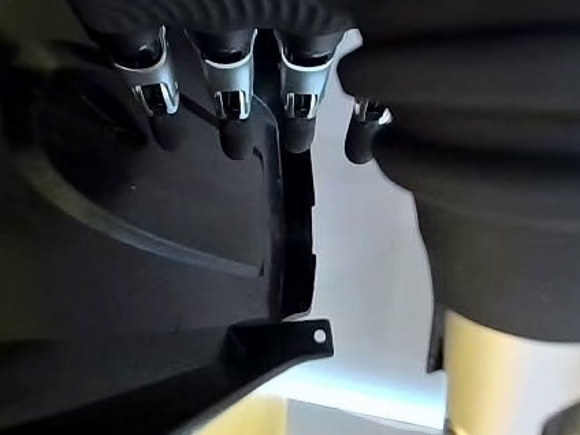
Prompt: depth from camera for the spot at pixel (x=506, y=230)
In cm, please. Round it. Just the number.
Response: 6

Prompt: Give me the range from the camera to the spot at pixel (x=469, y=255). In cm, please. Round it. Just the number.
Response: 7

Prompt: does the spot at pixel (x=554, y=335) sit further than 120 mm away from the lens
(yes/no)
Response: No.

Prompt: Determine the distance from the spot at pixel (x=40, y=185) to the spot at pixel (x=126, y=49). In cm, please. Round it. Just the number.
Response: 4

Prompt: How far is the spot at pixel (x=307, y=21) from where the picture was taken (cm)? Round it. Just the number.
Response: 8

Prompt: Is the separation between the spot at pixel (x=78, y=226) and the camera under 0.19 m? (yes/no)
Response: Yes.

